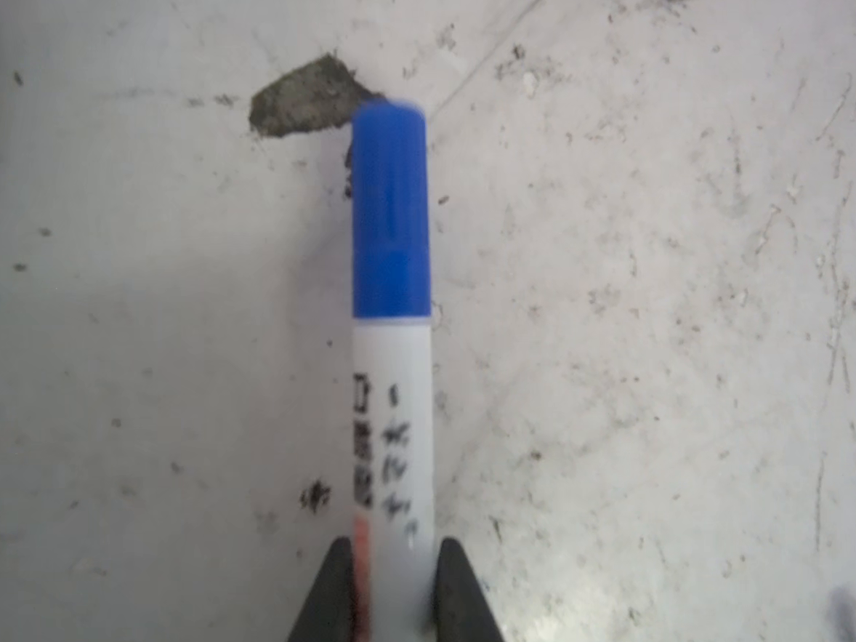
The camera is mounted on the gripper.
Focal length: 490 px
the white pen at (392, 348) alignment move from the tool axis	left 2 mm, up 43 mm
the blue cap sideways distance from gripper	left 2 mm
